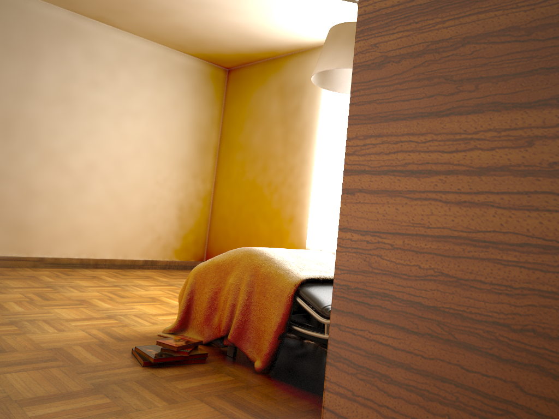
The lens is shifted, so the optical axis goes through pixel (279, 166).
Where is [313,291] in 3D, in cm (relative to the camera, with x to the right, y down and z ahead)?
(15, 54, 207)

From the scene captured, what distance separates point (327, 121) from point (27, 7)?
2.97 m

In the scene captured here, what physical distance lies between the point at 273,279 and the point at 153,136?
355cm

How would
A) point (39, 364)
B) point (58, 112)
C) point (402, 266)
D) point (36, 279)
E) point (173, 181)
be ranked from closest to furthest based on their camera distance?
1. point (402, 266)
2. point (39, 364)
3. point (36, 279)
4. point (58, 112)
5. point (173, 181)

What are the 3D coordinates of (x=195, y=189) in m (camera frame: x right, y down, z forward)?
(-0.99, 0.27, 5.67)

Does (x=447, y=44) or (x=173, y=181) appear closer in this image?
(x=447, y=44)

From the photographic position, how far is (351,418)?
8.8 inches

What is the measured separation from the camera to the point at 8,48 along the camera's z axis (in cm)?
432

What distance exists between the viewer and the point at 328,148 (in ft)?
14.8

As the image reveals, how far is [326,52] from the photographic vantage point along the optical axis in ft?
7.99

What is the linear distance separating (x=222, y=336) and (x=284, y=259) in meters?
0.46

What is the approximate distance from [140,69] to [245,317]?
3.74m

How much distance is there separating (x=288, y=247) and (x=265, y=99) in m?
1.70

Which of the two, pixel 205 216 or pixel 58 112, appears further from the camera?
pixel 205 216

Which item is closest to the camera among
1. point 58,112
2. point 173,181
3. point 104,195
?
point 58,112

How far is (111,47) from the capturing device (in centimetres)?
498

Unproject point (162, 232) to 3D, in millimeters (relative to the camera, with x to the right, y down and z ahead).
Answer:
(-1297, 735, 5367)

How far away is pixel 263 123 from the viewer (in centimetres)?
536

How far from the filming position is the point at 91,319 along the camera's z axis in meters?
2.68

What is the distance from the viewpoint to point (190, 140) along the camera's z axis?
5.63 m

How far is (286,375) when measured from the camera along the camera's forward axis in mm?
2060

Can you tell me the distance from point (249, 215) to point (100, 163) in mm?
1644

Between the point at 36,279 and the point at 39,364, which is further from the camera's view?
the point at 36,279
